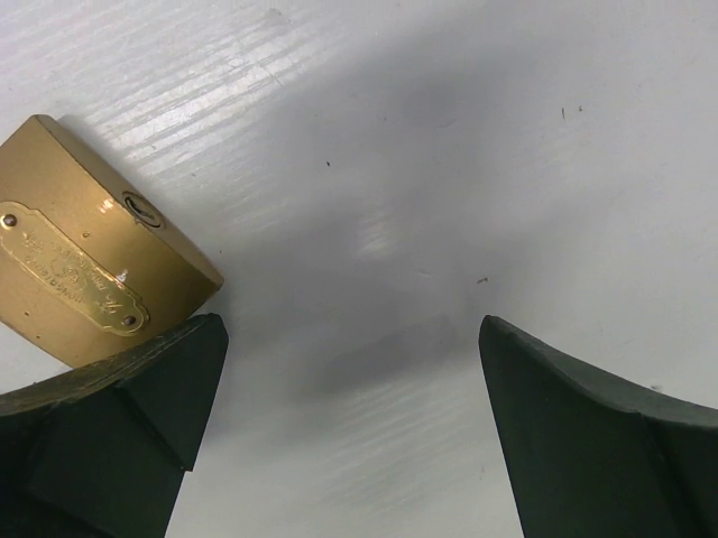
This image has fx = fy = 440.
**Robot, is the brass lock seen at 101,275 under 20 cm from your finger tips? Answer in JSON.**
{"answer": true}

